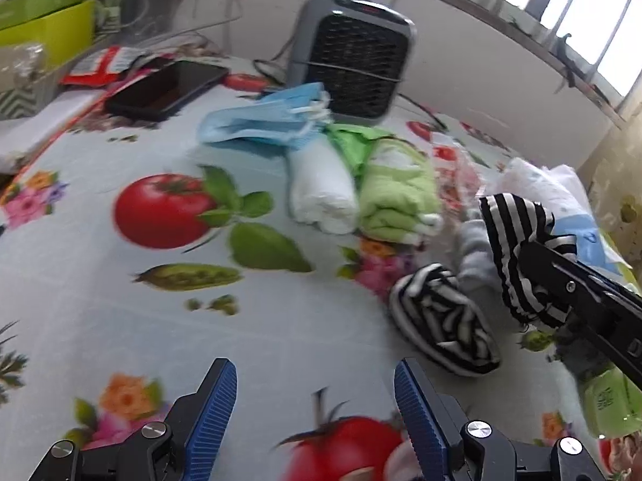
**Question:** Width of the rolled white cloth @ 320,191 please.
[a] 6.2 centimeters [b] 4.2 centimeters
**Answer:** b

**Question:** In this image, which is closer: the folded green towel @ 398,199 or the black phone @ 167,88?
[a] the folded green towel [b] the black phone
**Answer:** a

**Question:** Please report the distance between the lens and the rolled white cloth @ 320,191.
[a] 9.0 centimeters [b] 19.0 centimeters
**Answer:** b

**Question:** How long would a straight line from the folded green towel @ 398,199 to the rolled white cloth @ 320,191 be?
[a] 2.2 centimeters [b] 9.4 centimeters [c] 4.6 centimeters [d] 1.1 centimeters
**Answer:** c

